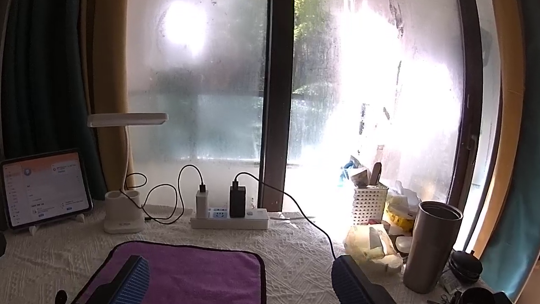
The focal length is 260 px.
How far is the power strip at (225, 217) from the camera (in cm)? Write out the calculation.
True span ≈ 18.6 cm
Edges: (190, 217), (268, 219)
Span in the image = sqrt((268 - 190)^2 + (219 - 217)^2) = 78 px
Distance from the camera = focal length * true span / span in the image = 260 * 18.6 / 78 = 62.0 cm
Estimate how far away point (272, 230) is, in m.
0.620
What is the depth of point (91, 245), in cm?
49.2
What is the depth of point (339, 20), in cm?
65.2
